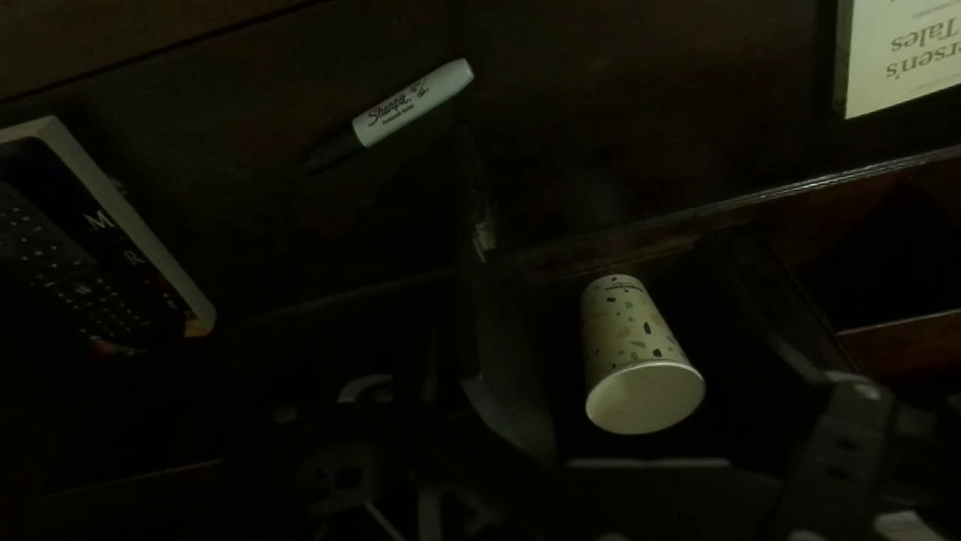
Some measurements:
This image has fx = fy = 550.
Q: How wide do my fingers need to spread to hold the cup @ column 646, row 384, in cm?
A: 7.2 centimetres
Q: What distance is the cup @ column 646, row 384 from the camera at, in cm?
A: 39.6 centimetres
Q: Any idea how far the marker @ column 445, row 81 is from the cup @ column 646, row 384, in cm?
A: 25.1 centimetres
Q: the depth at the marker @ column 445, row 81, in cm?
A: 35.3 centimetres
